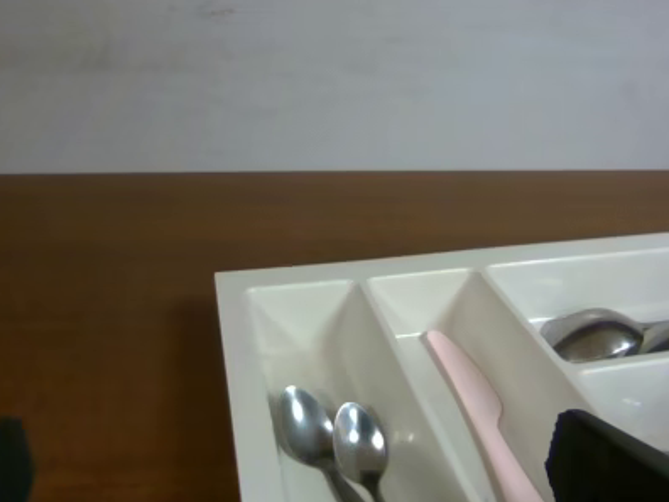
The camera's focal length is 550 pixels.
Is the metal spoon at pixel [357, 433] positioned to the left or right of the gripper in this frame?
Right, that's it.
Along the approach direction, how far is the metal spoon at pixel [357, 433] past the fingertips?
139mm more.
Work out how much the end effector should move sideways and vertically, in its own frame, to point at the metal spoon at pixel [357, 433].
It's 33mm right and 136mm down.
